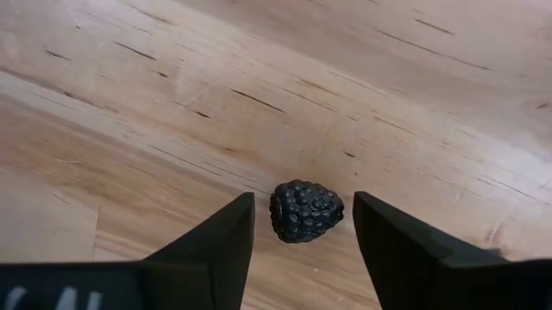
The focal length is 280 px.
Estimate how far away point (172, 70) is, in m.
0.099
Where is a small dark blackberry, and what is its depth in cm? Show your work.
Position in the image: (305, 205)
Edges: (271, 211), (342, 211)
Span in the image = 342 − 271 = 71 px
Physical span ≈ 2.6 cm
Distance from the camera = focal length × physical span / span in the image = 280 × 2.6 / 71 = 10.3 cm
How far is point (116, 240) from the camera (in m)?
0.131
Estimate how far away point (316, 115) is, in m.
0.102
